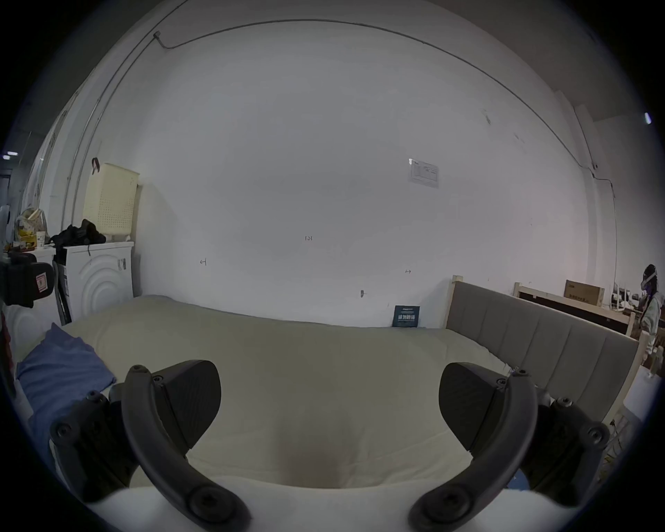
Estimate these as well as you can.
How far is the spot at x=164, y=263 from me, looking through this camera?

Approximately 1.040 m

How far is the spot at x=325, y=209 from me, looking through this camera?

Approximately 1.079 m

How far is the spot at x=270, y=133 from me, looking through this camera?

Approximately 1.011 m

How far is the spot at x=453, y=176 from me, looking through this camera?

Approximately 1.105 m

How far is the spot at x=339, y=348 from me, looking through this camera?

Approximately 0.813 m

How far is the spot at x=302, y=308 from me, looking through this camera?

Approximately 1.121 m

